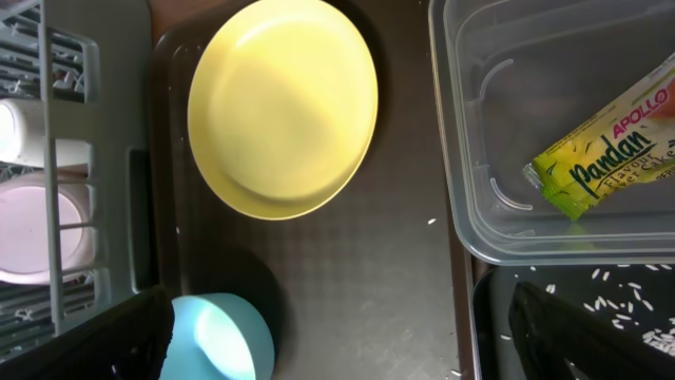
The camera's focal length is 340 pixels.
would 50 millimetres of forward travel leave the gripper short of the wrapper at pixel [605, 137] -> yep
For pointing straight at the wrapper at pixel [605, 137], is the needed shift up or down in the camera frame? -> up
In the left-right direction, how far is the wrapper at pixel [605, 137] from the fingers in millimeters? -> 155 right
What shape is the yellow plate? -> Round
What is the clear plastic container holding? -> The clear plastic container has a packaged Apollo Pandan snack in it.
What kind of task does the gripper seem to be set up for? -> Sorting or moving tableware
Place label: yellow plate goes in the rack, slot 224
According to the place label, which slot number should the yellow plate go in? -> The yellow plate should go in slot 224.
